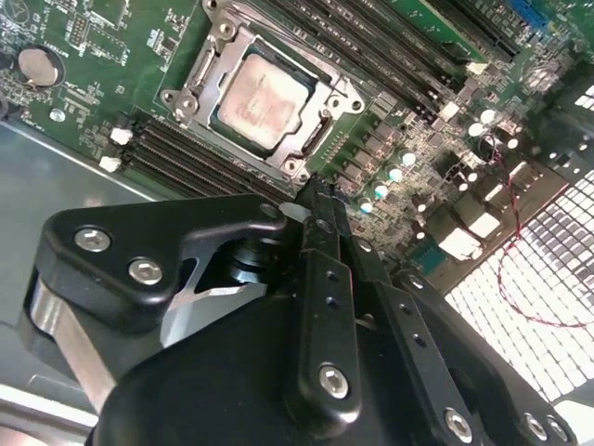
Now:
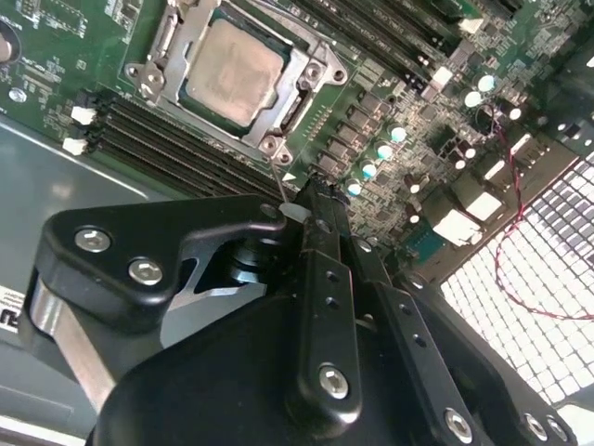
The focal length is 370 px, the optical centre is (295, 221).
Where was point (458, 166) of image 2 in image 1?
[461, 189]
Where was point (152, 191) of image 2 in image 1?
hidden
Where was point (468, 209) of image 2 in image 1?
[470, 227]
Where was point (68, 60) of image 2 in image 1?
[108, 85]
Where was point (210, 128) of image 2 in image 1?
[236, 150]
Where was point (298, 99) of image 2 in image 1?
[319, 126]
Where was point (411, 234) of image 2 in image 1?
[416, 249]
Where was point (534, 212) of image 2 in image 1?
[529, 231]
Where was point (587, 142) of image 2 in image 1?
[576, 170]
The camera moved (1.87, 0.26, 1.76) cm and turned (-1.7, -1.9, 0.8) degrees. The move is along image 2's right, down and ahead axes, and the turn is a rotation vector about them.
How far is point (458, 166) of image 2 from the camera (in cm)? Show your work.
Match in image 1: (461, 189)
Lens distortion: small
With the camera's turn undone = (461, 189) rotated by (1.7, 1.9, -0.8) degrees = (476, 175)
Parallax in x = 476 − 458 = 18 px
Pixels from centre = 476 − 295 = 181 px
Depth = (focal length × move right − pixels from centre × move ahead) / parallax = (370 × 1.87 − 181 × 1.76) / 18 = (691.9 − 318.56) / 18 = 373.34 / 18 = 20.7 cm
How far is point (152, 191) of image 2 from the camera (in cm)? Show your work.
Match in image 1: hidden, so can't triangulate
Depth by eye ≈ 23.3 cm
